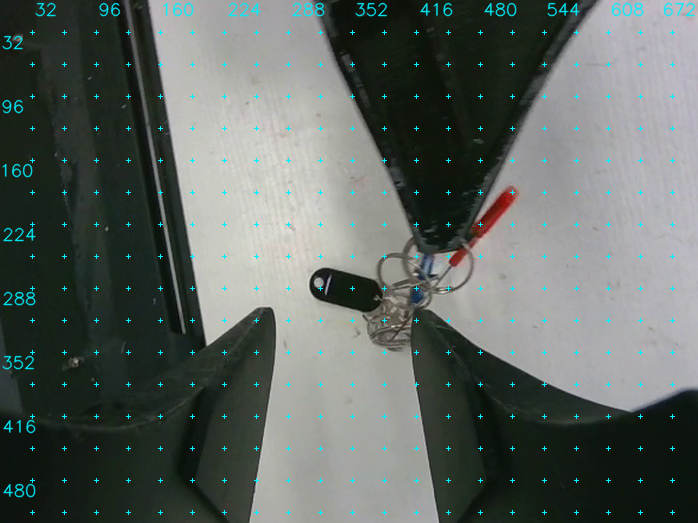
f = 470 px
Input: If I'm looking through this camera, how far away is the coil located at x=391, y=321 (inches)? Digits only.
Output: 12.1
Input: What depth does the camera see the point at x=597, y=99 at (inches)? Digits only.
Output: 11.5
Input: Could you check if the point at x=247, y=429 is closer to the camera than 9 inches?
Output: Yep.
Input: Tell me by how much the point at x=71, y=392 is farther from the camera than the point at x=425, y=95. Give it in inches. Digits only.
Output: 8.5
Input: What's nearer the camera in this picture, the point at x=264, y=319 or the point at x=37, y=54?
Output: point at x=264, y=319
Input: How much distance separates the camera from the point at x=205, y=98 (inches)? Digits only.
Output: 12.9
